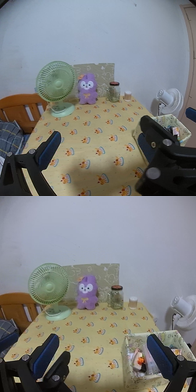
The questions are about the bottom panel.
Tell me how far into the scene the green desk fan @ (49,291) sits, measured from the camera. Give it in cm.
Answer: 46.2 cm
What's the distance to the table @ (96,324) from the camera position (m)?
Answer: 0.538 m
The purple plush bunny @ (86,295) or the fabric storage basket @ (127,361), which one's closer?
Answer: The fabric storage basket
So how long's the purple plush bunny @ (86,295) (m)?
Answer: 0.223 m
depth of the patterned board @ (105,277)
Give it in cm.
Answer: 71.8 cm
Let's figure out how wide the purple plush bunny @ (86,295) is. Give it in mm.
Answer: 127 mm
